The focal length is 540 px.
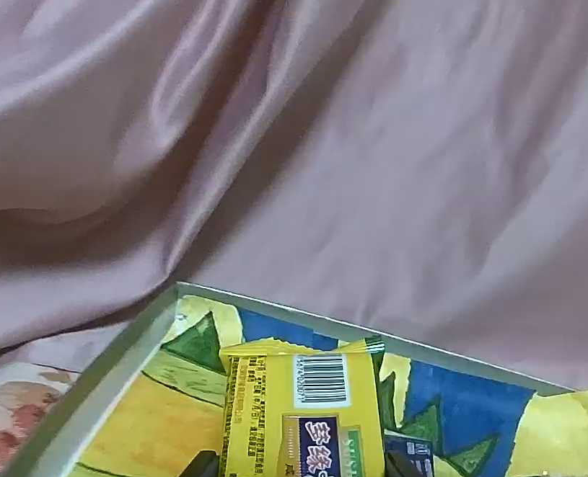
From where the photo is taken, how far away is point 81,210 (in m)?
0.315

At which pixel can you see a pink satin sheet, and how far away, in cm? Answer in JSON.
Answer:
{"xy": [369, 91], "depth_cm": 43.7}

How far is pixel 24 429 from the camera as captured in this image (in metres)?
0.246

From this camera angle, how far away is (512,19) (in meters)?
0.396

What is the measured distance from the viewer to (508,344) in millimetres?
456

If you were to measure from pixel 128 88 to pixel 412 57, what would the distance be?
0.243 m

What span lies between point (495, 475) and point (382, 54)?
33.3 centimetres

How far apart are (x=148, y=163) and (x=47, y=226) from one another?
0.085 meters

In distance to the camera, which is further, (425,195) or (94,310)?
(425,195)

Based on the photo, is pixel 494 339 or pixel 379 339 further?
pixel 494 339

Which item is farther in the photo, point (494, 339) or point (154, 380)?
point (494, 339)

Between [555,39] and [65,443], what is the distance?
1.436ft

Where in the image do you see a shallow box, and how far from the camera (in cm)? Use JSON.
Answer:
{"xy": [94, 401], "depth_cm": 26.2}

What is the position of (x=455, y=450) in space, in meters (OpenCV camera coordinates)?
(0.102, 0.131, 0.308)

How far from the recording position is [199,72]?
12.38 inches

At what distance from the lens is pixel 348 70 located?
43.5 centimetres

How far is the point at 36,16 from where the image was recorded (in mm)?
314

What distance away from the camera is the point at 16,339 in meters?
0.315

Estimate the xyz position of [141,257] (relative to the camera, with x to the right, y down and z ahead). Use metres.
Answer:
(-0.110, 0.012, 0.382)
